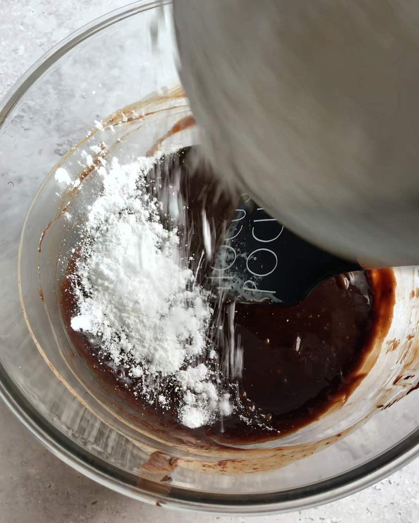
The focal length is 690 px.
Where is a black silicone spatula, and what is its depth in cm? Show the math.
Pixel: (269, 261)
Opposite edges: (219, 249), (360, 269)
Size in pixels = √((360 - 219)² + (269 - 249)²) = 142 px
True size ≈ 6.4 cm
Distance from the camera = focal length · true size / size in pixels = 690 · 6.4 / 142 = 31.1 cm
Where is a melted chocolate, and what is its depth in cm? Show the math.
Pixel: (266, 334)
Opposite edges: (61, 290), (360, 361)
Size in pixels = √((360 - 61)² + (361 - 290)²) = 307 px
True size ≈ 14.3 cm
Distance from the camera = focal length · true size / size in pixels = 690 · 14.3 / 307 = 32.1 cm
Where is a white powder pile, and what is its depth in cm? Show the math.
Pixel: (145, 298)
Opposite edges: (99, 168), (191, 425)
Size in pixels = √((191 - 99)² + (425 - 168)²) = 273 px
True size ≈ 12.6 cm
Distance from the camera = focal length · true size / size in pixels = 690 · 12.6 / 273 = 31.8 cm
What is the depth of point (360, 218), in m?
0.199
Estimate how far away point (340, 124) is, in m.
0.189
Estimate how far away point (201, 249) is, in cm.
32.3
